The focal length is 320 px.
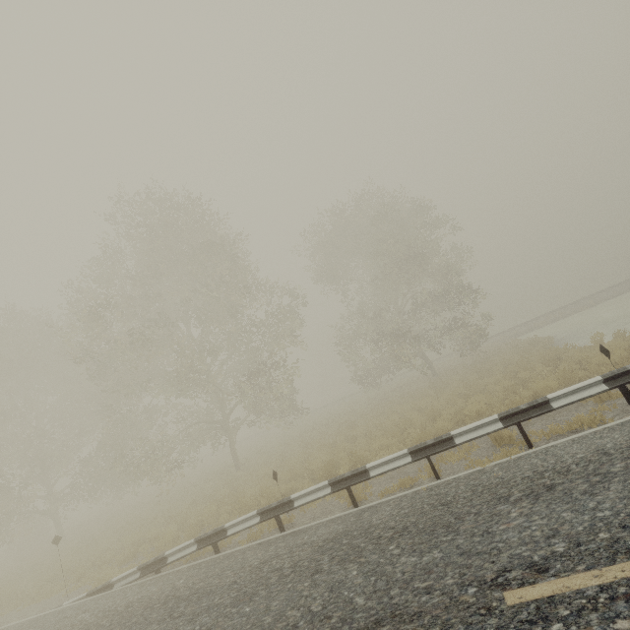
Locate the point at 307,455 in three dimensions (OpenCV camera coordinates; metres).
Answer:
(-0.39, 7.32, 16.44)

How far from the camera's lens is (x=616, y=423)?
581 centimetres

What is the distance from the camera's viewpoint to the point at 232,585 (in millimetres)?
5762

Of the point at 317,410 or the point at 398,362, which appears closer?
the point at 398,362

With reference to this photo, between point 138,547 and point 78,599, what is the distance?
3.24 metres

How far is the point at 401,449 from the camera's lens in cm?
1008

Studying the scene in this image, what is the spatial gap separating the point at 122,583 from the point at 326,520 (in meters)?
6.38

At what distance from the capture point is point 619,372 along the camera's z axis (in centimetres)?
598

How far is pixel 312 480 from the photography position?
12180mm

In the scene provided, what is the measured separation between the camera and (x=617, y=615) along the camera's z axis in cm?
253

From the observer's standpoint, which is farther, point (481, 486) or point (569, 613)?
point (481, 486)

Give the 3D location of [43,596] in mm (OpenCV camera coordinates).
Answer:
(-9571, 9919, 11117)

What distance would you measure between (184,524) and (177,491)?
33.3ft

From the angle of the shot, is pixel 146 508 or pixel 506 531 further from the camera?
pixel 146 508

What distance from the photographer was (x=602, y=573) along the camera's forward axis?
2.93 meters

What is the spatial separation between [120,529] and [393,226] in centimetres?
2650

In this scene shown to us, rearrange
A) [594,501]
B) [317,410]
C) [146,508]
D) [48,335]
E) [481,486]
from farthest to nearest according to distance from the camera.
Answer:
[317,410], [48,335], [146,508], [481,486], [594,501]

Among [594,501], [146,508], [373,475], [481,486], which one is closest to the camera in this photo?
[594,501]

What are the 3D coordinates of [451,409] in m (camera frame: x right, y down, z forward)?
(4.98, 3.43, 11.50)

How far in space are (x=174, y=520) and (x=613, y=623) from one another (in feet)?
47.6

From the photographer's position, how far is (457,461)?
766 centimetres

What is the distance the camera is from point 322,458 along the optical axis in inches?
494
